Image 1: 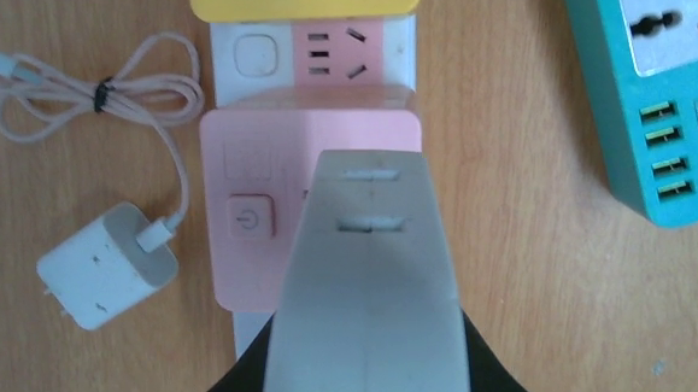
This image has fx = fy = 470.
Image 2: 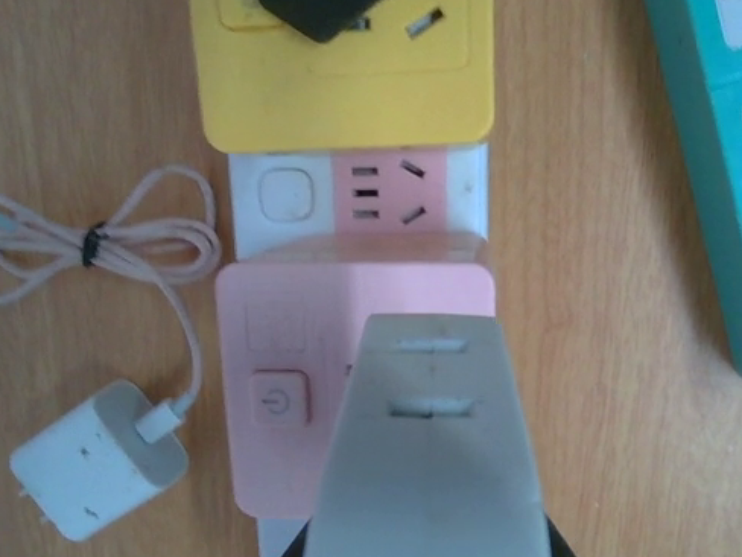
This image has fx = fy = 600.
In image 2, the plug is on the left.
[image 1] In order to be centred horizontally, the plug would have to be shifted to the right.
